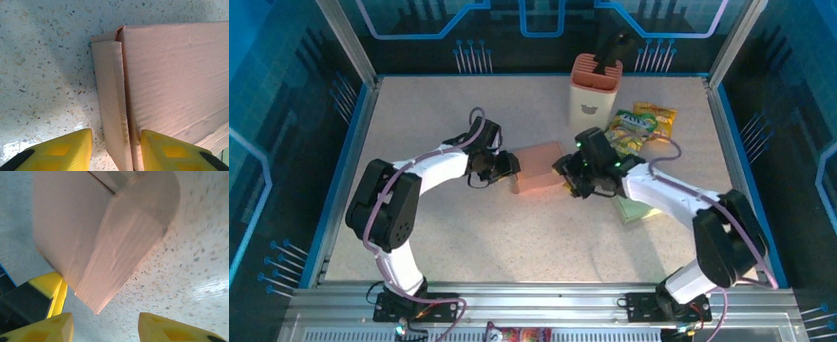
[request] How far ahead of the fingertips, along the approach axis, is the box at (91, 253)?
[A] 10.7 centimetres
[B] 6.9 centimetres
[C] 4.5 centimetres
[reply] [B] 6.9 centimetres
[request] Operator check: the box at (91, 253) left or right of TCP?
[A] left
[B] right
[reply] [A] left
